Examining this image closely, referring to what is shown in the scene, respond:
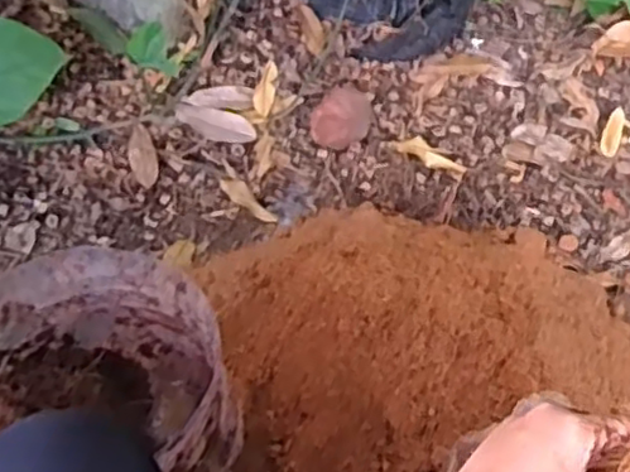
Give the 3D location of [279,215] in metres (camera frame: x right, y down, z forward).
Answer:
(-0.046, -0.030, 1.097)

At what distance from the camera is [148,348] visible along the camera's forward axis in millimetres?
924

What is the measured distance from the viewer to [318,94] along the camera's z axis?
1162 millimetres

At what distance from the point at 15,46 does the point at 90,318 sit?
0.345 metres

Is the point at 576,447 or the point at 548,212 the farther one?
the point at 548,212

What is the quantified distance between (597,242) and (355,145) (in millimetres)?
365

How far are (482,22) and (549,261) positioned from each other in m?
0.416

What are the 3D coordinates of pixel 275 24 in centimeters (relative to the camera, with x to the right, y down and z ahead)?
(-5.7, -31.7, 118.3)

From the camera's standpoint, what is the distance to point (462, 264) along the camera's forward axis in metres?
0.933

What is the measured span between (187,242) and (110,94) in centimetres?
25.0

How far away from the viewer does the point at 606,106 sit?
112.3 cm

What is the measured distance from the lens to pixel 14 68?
97.9cm

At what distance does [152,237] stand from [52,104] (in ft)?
0.771

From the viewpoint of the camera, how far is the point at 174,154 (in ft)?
3.703

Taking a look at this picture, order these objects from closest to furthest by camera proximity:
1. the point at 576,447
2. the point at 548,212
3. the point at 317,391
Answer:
the point at 576,447, the point at 317,391, the point at 548,212

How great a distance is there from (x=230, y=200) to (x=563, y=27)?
0.575 metres

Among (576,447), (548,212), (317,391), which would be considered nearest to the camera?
(576,447)

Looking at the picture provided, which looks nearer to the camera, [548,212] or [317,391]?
[317,391]

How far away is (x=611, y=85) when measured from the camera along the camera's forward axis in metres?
1.131

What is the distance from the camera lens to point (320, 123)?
3.765ft

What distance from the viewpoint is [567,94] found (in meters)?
1.134

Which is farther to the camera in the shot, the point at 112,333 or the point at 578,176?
the point at 578,176

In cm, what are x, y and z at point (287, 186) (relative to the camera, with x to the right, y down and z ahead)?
(-3.6, -7.1, 111.6)
